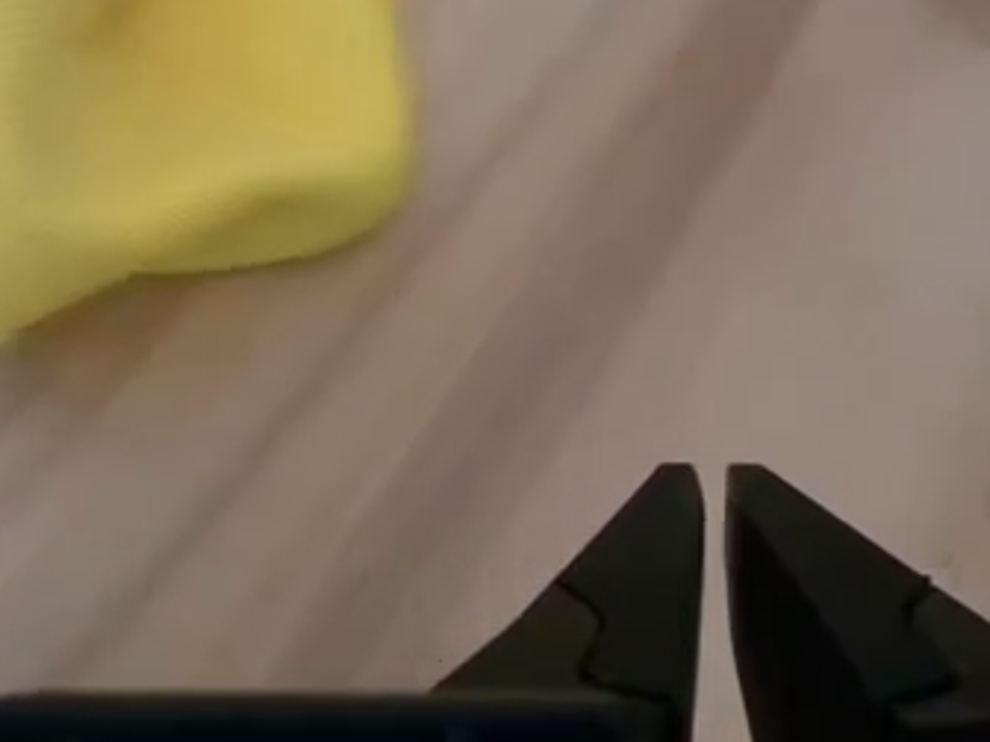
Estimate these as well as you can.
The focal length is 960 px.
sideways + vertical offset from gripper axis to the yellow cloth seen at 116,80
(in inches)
4.3 in left, then 1.7 in up
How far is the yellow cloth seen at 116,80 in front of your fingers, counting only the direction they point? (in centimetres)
around 9.0 cm
